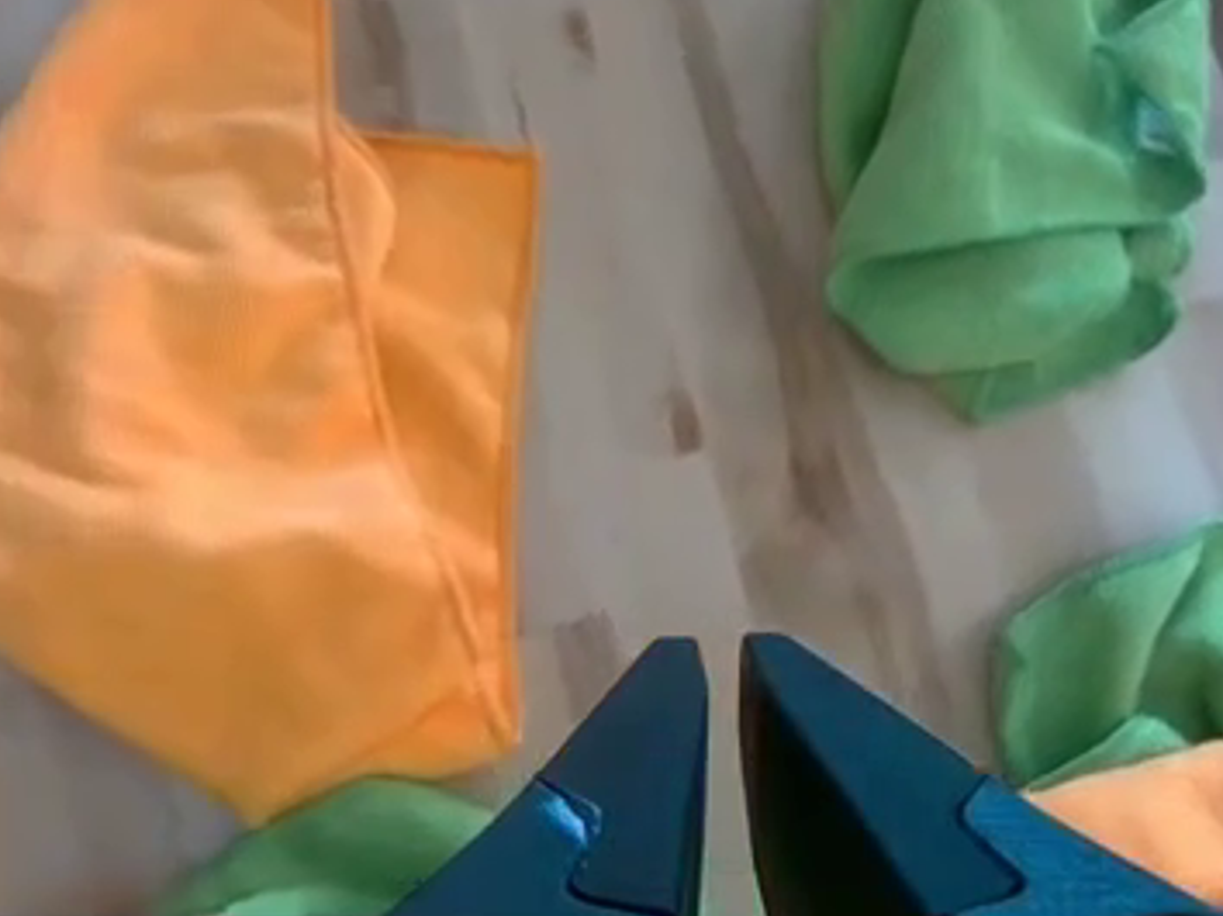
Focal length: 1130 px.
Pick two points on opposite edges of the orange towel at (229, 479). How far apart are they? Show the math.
Actual span ≈ 20.1 cm
Edge pixels: (84, 707), (445, 142)
Span in pixels = sqrt((445 - 84)^2 + (707 - 142)^2) = 670 px
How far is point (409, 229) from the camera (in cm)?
35.3
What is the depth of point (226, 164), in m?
0.337
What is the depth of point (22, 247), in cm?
32.0
